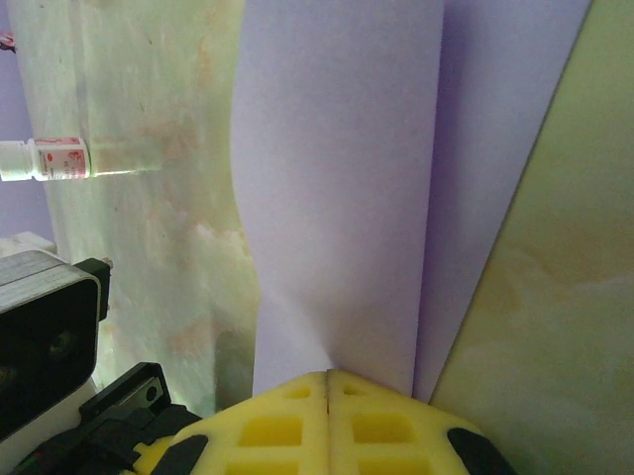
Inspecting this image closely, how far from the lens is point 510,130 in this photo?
0.056m

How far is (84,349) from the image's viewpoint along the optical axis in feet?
0.419

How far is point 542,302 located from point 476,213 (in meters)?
0.016

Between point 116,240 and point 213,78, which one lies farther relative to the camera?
point 116,240

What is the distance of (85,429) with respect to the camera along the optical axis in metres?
0.136

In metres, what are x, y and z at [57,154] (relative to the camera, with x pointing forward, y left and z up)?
(0.260, 0.179, 0.057)

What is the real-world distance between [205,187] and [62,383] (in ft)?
0.259

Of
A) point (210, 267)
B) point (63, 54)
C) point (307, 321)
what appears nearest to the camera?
point (307, 321)

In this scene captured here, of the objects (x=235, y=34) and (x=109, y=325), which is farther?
(x=109, y=325)

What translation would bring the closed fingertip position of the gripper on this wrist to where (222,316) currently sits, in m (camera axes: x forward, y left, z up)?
(0.052, 0.038, 0.007)

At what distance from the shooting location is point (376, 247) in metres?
0.071

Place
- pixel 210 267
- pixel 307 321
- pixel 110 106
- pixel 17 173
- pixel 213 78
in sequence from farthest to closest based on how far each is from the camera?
pixel 17 173 > pixel 110 106 > pixel 210 267 > pixel 213 78 > pixel 307 321

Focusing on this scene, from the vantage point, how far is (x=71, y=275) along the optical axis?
0.115m

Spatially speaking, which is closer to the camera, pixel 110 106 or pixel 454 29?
pixel 454 29

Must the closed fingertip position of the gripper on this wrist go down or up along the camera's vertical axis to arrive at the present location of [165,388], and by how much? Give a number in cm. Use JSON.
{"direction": "down", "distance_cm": 3.2}

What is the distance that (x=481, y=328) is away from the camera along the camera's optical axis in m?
0.065

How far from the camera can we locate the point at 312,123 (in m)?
0.073

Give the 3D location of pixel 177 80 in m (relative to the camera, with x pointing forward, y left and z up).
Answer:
(0.138, 0.051, 0.057)

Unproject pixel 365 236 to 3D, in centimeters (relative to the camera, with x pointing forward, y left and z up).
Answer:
(7.2, -0.8, 0.0)

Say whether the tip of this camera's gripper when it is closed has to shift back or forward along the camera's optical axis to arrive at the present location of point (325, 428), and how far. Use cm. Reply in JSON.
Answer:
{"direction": "back", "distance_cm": 2.8}

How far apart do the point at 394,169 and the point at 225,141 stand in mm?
71

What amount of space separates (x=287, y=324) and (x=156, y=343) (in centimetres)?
16.0

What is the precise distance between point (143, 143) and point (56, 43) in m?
0.194

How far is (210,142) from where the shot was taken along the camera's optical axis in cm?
12.7

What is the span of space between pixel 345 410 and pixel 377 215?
0.036 meters

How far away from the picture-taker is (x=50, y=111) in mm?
376

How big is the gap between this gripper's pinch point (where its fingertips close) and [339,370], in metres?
0.008
